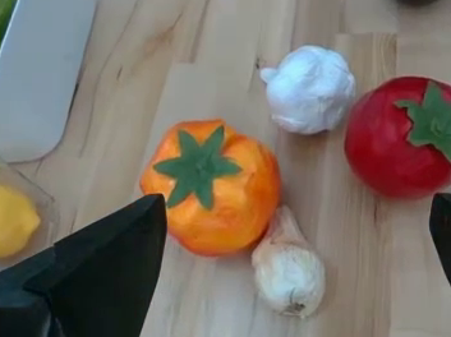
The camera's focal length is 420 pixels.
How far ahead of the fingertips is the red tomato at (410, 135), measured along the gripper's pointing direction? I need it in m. 0.093 m
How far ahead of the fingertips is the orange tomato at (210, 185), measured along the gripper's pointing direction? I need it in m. 0.099 m
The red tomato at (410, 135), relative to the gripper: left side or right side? right
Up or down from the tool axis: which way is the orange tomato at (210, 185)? down
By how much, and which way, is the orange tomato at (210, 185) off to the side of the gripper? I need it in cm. left: 3.7 cm
